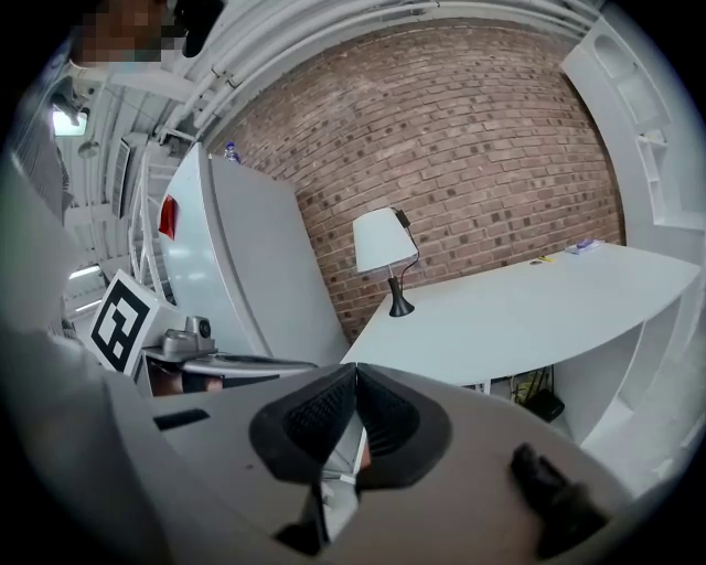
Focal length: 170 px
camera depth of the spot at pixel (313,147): 81 cm.
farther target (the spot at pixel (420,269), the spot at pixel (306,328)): The spot at pixel (420,269).
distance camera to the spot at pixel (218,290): 39 cm.
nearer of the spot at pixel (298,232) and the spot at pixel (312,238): The spot at pixel (298,232).
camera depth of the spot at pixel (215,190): 38 cm.
